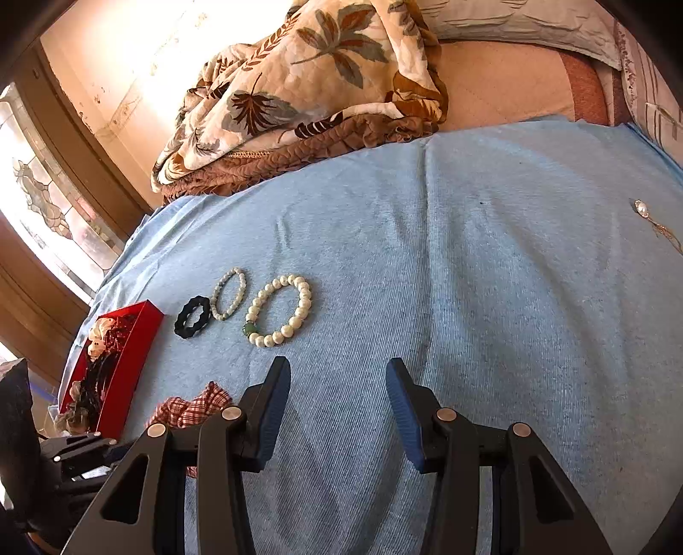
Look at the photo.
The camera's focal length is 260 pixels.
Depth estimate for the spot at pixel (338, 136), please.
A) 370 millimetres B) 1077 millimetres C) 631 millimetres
A
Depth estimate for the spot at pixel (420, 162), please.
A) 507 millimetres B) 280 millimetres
B
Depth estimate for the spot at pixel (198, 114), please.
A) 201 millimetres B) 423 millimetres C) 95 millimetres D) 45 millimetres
B
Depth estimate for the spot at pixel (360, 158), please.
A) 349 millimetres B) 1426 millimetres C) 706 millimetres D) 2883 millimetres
A
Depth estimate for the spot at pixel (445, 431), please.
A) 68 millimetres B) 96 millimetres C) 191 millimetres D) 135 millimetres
A
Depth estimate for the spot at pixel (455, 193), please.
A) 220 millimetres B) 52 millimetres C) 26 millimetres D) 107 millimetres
A
